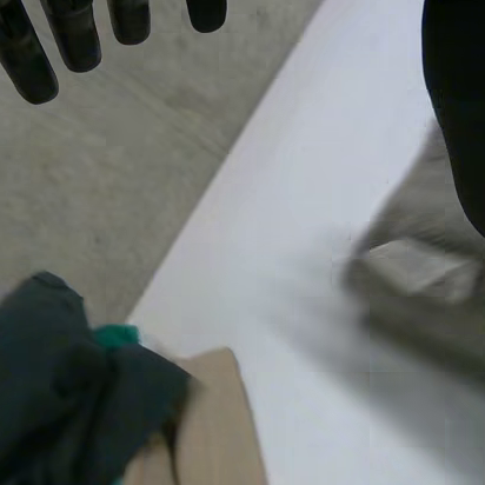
The white label is roughly 3.0 centimetres across.
